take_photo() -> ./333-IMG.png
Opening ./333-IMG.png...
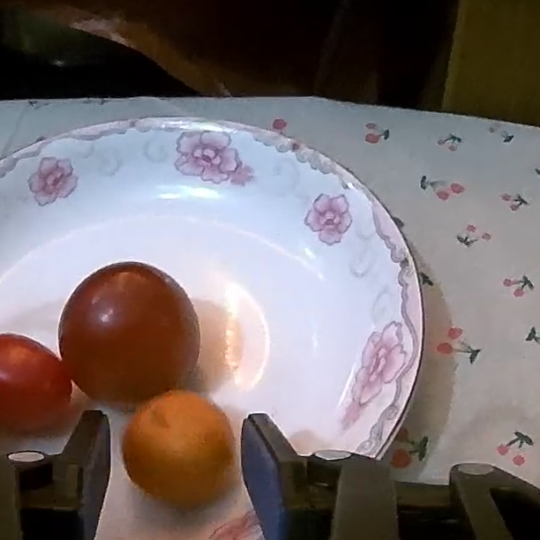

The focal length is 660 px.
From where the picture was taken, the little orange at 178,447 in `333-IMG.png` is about 17 cm away.
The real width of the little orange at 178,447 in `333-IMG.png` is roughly 3 cm.
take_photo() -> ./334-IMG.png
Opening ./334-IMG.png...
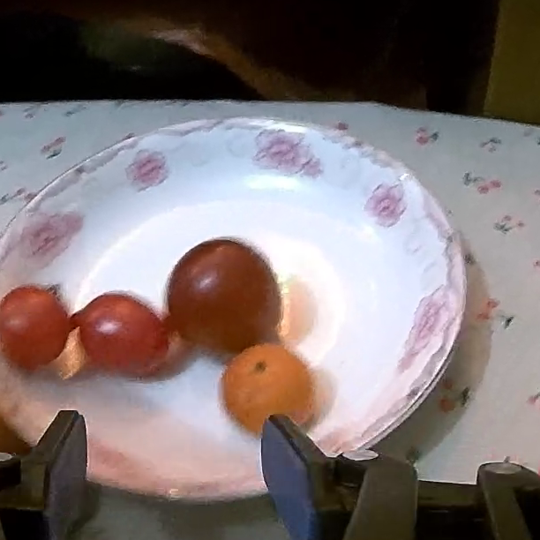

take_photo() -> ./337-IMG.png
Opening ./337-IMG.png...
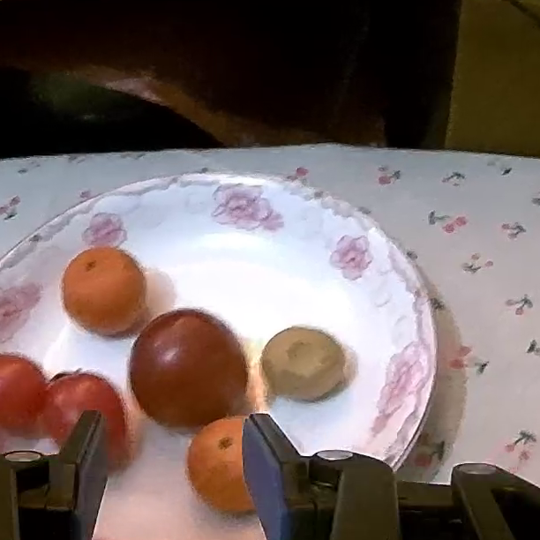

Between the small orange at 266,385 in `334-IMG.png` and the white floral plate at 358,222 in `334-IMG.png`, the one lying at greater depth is the white floral plate.
